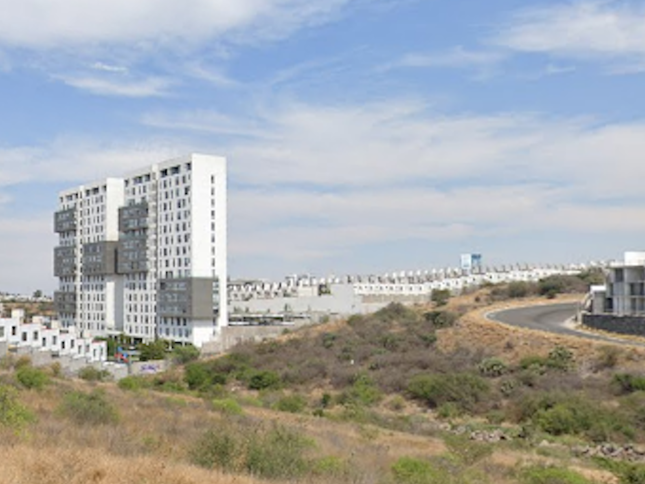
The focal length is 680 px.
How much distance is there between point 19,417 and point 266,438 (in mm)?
4980

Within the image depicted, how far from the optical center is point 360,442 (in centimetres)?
2072

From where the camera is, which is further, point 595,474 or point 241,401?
point 241,401

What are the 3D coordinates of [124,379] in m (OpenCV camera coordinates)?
(-12.27, 8.52, 39.91)

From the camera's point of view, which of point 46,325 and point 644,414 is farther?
point 46,325

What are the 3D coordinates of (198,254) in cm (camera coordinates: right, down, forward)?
(-1492, 158, 7844)

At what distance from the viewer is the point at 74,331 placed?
5657 cm

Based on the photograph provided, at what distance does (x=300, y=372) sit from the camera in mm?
49163

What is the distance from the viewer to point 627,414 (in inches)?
1342

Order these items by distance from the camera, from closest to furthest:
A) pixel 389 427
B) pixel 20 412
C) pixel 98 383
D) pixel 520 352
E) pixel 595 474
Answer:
pixel 20 412 → pixel 595 474 → pixel 389 427 → pixel 98 383 → pixel 520 352

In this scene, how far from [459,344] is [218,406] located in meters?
30.6

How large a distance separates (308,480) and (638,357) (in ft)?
129

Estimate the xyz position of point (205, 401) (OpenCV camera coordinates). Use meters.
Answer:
(-5.72, 7.67, 31.57)

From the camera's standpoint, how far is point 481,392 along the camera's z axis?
3997 cm

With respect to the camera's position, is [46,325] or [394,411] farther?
[46,325]

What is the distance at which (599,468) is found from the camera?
22.2 meters

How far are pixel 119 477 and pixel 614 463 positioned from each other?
62.0 feet

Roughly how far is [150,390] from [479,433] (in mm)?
17708

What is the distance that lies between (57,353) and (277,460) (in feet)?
142

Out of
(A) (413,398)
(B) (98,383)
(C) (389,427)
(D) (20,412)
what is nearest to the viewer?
(D) (20,412)

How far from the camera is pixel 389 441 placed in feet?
77.1

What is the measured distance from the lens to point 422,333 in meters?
59.2

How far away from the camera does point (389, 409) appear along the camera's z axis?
3948cm
